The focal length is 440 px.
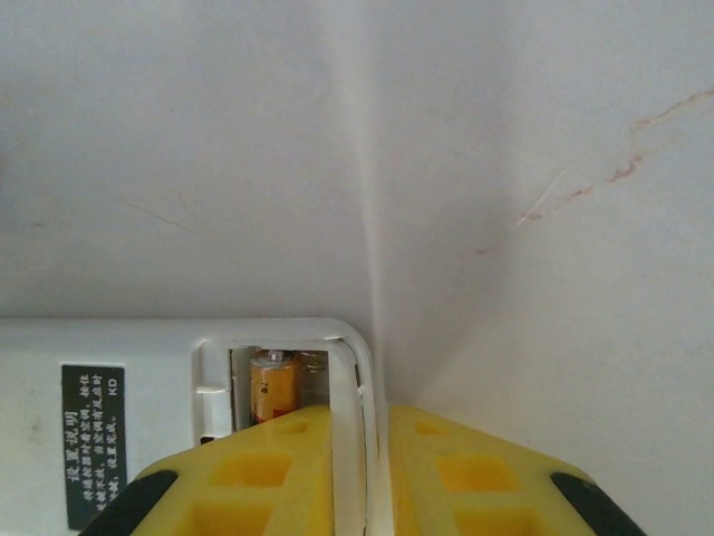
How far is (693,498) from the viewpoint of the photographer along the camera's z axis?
0.258 ft

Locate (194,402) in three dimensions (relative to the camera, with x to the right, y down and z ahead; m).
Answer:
(-0.032, 0.027, 0.088)

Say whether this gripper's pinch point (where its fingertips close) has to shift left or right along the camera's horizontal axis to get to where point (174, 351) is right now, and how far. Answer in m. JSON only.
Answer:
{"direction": "left", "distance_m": 0.038}

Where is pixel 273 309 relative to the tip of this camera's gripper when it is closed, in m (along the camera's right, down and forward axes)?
(-0.019, -0.024, 0.003)

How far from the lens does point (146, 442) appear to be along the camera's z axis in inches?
3.54

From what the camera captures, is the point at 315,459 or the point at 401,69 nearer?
the point at 315,459

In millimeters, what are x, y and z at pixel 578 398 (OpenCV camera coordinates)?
(42, 25, 83)

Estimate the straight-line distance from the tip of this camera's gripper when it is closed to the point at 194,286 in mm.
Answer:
49

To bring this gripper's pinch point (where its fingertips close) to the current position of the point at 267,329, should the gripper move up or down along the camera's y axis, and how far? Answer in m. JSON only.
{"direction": "up", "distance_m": 0.021}

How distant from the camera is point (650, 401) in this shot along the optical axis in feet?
0.261

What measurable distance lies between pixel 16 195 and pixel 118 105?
39mm

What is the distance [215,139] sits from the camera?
0.099 meters

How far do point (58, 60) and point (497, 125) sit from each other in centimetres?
10.8

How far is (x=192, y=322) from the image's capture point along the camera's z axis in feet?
0.313

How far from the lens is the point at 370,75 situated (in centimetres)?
9.0

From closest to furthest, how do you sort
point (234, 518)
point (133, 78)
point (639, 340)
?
1. point (234, 518)
2. point (639, 340)
3. point (133, 78)

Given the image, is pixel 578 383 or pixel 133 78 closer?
pixel 578 383

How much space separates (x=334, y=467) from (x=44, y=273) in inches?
3.54

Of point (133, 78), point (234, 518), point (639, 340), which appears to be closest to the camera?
point (234, 518)

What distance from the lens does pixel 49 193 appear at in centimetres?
11.2

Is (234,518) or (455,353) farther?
(455,353)

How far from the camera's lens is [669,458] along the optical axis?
0.079m

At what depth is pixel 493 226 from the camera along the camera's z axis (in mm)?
85

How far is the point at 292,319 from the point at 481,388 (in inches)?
1.61

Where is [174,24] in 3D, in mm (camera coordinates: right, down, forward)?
(-42, -57, 101)
